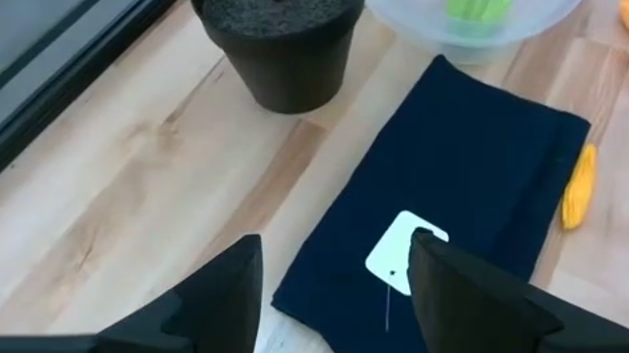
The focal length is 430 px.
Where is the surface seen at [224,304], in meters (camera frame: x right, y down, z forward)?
(-0.015, 0.021, 0.070)

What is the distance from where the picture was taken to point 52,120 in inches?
14.61

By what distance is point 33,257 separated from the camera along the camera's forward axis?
0.307 meters

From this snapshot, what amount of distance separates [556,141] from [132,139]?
0.325 metres

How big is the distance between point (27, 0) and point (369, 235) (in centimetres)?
230.1

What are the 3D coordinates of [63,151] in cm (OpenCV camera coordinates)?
(-21.4, -2.2, 35.5)

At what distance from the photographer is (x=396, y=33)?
0.389 metres

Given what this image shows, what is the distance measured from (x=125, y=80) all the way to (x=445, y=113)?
0.927 feet

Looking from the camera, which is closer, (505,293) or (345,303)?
(505,293)

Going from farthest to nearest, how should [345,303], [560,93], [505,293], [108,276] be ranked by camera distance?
[560,93], [108,276], [345,303], [505,293]

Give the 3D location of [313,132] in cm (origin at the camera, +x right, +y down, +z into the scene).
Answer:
(-0.1, -3.5, 34.2)

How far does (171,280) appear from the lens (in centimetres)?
29.0

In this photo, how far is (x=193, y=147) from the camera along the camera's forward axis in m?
0.345

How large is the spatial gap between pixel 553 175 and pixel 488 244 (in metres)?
0.071

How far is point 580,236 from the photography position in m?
0.284

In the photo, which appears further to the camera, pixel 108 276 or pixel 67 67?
pixel 67 67

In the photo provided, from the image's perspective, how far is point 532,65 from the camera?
14.04 inches

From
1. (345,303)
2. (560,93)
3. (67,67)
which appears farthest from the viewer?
(67,67)

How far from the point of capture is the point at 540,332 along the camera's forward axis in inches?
2.37

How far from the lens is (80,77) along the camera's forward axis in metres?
0.384

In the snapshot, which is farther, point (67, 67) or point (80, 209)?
point (67, 67)

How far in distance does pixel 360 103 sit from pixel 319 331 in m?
0.182

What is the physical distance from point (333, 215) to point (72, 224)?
199 millimetres
